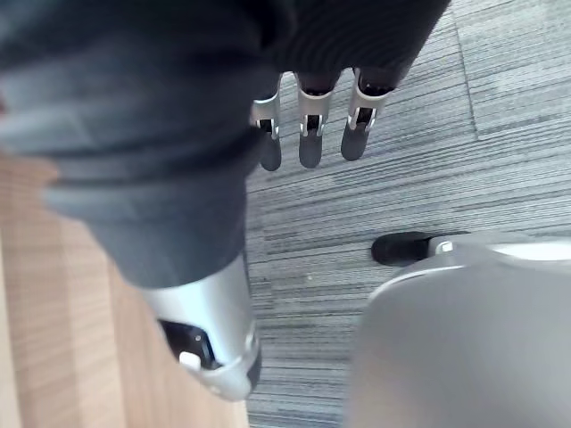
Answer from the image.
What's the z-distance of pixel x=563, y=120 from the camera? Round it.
About 18 inches.
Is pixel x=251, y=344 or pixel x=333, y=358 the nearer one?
Pixel x=251, y=344.
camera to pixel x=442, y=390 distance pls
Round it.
About 4 inches.
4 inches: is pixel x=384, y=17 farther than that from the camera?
No.
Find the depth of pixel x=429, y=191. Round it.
About 21 inches.
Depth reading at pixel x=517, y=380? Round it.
About 4 inches.
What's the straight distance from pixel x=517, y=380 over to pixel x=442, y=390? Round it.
About 1 inch.
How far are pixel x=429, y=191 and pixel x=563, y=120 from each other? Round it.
About 9 inches.
